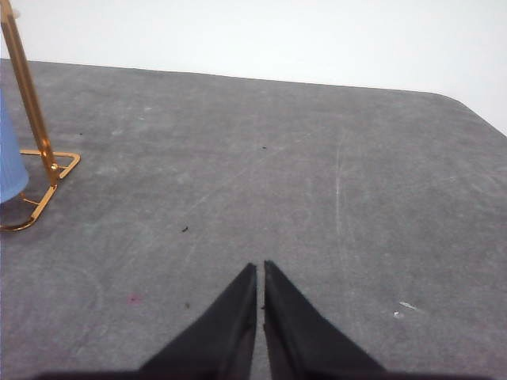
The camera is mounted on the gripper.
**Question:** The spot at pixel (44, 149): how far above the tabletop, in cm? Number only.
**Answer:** 4.5

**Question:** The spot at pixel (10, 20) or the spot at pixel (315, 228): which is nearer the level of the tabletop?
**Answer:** spot at pixel (315, 228)

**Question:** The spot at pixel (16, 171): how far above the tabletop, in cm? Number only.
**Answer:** 5.2

